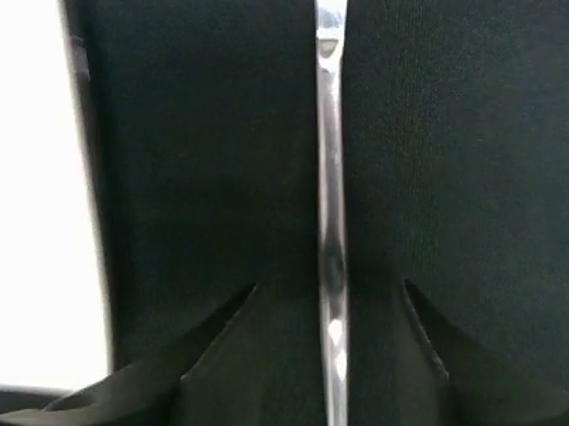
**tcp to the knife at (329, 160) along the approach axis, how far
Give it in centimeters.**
2.6

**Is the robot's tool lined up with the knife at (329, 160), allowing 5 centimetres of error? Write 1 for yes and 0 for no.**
1

